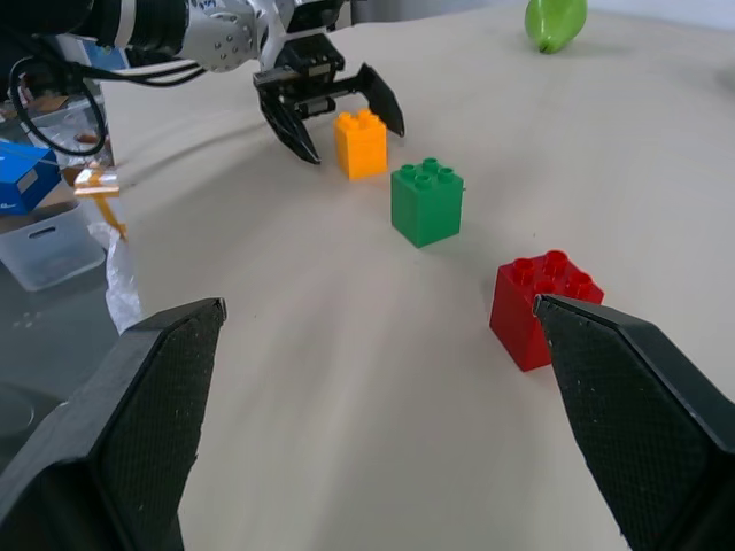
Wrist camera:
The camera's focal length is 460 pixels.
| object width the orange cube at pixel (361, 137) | 38 millimeters |
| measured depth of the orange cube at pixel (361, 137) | 337 millimeters |
